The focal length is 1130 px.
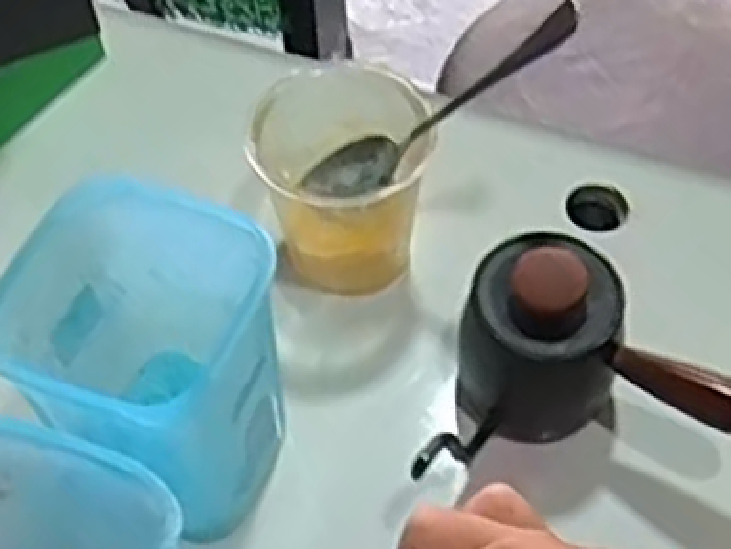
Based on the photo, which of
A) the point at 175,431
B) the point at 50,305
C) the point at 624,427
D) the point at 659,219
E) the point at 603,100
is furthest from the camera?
the point at 603,100

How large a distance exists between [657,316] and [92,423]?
1.064 ft

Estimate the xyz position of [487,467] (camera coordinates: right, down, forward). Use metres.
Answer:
(0.061, 0.096, 0.564)

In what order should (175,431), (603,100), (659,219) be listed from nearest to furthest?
(175,431) → (659,219) → (603,100)

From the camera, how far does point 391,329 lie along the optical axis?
0.61 meters

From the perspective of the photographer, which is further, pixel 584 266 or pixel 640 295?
pixel 640 295

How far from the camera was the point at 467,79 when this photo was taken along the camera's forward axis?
0.99 metres

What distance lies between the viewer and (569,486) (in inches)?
21.91

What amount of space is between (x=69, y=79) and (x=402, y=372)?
0.937ft

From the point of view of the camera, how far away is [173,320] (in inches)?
22.03

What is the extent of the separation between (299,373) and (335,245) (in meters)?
0.07

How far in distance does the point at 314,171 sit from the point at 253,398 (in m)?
0.16

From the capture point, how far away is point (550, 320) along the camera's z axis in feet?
1.65

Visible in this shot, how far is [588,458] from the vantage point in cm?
56.2

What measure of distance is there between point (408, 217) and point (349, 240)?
46 millimetres

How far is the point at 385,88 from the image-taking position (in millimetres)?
569

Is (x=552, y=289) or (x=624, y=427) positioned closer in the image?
(x=552, y=289)

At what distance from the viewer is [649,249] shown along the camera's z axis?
0.63m

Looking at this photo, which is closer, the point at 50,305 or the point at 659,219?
the point at 50,305

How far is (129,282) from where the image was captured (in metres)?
0.53

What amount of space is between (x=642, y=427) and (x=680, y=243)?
120mm

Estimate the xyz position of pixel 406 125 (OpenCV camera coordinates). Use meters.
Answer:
(0.021, -0.076, 0.573)

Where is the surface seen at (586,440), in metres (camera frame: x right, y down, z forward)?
(0.111, 0.083, 0.565)
